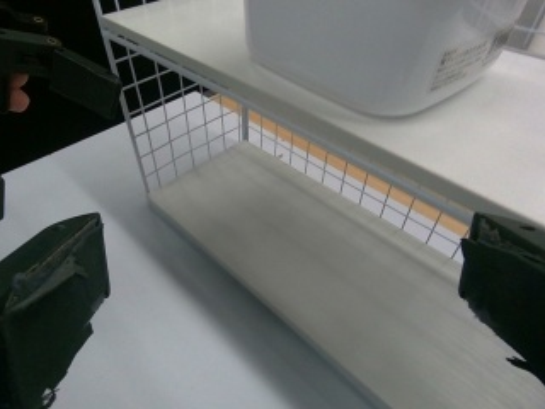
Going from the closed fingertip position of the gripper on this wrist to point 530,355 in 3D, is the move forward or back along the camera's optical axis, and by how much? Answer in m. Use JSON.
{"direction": "back", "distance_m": 0.038}

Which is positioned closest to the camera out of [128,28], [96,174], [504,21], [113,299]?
[504,21]

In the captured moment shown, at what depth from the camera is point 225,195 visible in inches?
16.35

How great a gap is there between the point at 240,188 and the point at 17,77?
25.8 cm

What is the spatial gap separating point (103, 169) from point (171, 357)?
0.272 meters

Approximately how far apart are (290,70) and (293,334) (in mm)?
214

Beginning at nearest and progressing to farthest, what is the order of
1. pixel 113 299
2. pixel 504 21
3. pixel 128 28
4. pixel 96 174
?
pixel 504 21
pixel 128 28
pixel 113 299
pixel 96 174

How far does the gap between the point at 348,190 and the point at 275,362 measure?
22.3 centimetres

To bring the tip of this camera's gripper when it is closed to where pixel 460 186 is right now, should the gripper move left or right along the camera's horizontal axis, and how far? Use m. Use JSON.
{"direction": "right", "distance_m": 0.069}

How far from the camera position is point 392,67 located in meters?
0.156

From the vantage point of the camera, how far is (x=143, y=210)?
41.1 cm

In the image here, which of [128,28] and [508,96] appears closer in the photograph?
[508,96]

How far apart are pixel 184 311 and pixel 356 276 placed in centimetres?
15.8

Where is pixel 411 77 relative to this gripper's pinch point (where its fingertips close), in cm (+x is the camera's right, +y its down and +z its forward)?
(5.5, -6.1, 4.5)

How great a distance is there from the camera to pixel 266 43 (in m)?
0.200

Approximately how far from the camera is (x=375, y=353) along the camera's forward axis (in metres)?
0.289

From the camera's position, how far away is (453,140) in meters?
0.166

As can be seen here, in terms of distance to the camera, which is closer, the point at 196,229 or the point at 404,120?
the point at 404,120

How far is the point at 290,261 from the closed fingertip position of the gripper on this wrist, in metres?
0.242

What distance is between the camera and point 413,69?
155 mm

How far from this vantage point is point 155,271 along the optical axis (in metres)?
0.353

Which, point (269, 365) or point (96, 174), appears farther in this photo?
point (96, 174)

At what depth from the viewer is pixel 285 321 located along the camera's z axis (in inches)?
12.35

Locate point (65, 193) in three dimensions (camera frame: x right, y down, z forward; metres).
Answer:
(-0.248, -0.013, 0.427)

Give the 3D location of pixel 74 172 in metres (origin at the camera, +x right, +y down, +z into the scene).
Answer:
(-0.253, -0.040, 0.456)

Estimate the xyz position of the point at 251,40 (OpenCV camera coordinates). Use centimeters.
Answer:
(-1.2, -9.2, 20.7)

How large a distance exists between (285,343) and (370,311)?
0.076 metres
